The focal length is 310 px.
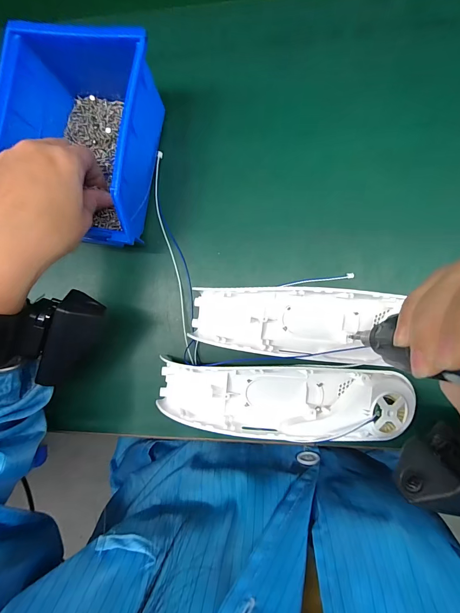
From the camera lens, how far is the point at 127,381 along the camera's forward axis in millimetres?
279

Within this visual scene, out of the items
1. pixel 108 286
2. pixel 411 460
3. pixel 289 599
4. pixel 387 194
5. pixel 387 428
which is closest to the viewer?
pixel 289 599

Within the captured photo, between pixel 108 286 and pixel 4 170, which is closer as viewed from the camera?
pixel 4 170

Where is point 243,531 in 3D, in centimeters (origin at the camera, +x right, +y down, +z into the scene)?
(0.8, 13.8, 19.0)

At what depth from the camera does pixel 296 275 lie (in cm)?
26.5

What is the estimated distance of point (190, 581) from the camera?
0.527 ft

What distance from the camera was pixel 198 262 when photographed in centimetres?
27.3

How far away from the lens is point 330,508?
20.5 cm

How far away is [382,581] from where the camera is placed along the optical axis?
161mm

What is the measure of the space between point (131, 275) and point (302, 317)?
0.528 feet

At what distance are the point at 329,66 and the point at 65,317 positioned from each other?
0.298 m

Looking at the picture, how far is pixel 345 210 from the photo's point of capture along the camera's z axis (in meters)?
0.261

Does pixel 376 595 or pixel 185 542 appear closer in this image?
pixel 376 595

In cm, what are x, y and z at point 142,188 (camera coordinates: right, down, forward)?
(-7.4, -10.0, 26.1)

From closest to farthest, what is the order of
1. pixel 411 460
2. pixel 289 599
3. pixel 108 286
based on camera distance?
pixel 289 599, pixel 411 460, pixel 108 286

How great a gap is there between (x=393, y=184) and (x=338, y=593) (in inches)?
10.88

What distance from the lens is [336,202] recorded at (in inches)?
10.32

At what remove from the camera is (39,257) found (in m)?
0.189

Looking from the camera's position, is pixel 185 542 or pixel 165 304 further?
pixel 165 304

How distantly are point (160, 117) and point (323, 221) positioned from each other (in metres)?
0.168

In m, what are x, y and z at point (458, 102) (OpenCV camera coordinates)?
(0.185, -0.165, 0.250)

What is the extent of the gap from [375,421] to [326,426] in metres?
0.035

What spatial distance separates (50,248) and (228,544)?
209 mm
